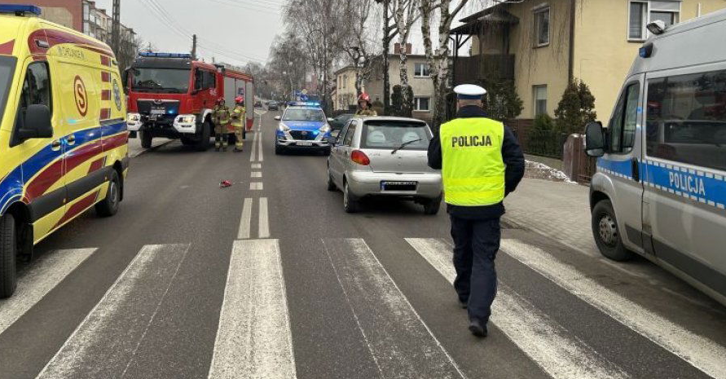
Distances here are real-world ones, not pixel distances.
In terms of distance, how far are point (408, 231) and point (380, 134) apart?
1.90 metres

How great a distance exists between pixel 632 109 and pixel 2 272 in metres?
6.01

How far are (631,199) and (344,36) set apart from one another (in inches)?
1578

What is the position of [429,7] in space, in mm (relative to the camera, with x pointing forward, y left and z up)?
(21317, -2264, 6158)

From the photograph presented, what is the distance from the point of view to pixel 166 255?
7.04m

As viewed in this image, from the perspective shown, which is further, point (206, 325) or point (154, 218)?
point (154, 218)

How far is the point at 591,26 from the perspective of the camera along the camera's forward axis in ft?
78.9

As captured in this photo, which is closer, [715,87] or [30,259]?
[715,87]

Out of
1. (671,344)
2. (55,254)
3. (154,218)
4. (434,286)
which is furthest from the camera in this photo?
(154,218)

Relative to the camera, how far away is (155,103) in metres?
19.8

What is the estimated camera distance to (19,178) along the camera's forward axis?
548 cm

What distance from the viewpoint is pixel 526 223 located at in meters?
9.83

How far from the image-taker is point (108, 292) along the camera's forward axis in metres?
5.62

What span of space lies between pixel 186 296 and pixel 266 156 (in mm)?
15613

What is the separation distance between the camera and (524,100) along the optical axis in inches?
1093

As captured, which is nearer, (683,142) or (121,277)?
(683,142)

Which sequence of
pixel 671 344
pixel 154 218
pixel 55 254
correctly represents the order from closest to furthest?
pixel 671 344 < pixel 55 254 < pixel 154 218

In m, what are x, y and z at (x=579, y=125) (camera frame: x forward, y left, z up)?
(18.69, -6.42, 1.91)

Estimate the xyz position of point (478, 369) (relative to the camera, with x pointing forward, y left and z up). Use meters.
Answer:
(4.00, -0.73, -1.14)

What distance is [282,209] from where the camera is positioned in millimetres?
10275

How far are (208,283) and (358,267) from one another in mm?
1558

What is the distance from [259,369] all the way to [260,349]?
34cm

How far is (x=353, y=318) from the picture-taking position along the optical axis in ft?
16.2
